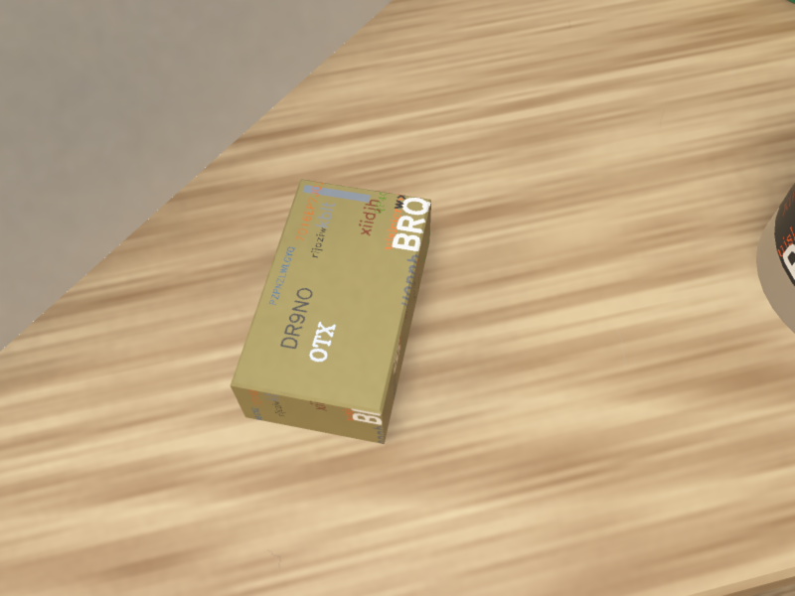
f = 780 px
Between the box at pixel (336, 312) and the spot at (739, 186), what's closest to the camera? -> The box at pixel (336, 312).
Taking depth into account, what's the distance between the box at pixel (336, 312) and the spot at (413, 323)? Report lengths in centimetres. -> 3.4 centimeters.
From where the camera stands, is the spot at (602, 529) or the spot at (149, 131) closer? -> The spot at (602, 529).
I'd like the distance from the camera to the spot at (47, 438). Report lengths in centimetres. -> 22.8 centimeters.
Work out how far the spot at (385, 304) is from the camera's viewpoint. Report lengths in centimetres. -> 22.1 centimeters.
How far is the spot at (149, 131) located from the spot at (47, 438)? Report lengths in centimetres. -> 9.7 centimeters.
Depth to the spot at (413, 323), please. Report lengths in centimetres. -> 24.5 centimeters.
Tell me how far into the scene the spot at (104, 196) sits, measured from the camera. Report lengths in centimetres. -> 24.4 centimeters.
